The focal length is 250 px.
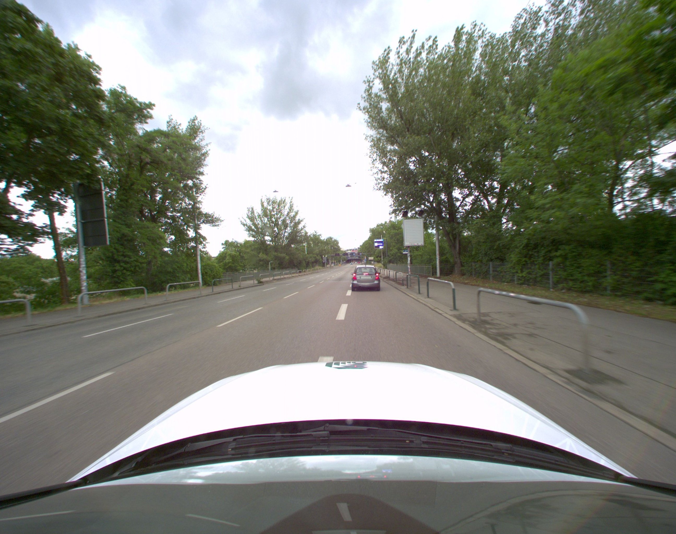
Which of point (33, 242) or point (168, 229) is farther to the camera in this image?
point (168, 229)

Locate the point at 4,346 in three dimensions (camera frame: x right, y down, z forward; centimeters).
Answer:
(-791, 187, 591)

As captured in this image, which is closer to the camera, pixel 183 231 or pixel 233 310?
pixel 233 310

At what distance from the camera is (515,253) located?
1255 cm

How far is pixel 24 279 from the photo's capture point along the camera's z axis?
54.7 ft

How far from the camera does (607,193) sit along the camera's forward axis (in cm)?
1088

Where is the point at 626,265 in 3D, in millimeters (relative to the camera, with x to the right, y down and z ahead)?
(8443, 3, 7518)

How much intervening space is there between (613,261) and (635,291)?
3.51 feet

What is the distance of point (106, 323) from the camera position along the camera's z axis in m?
8.24

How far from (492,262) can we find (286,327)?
14.4 meters

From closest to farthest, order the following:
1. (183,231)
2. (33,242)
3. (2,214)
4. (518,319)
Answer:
(518,319) < (2,214) < (33,242) < (183,231)

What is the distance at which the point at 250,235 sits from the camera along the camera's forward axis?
57.8 meters

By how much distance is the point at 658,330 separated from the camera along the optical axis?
15.6 ft

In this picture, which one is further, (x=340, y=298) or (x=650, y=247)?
(x=340, y=298)

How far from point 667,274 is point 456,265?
46.5ft

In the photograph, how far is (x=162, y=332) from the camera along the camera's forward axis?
20.6ft

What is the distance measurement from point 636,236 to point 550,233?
2.96m

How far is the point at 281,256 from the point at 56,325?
46093 millimetres

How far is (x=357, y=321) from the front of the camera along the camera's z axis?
686 centimetres

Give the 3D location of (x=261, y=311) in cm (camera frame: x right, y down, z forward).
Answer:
(-279, 157, 874)

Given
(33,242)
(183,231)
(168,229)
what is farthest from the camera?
(183,231)

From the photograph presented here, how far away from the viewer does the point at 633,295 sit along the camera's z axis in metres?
7.70

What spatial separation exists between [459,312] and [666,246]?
542 centimetres
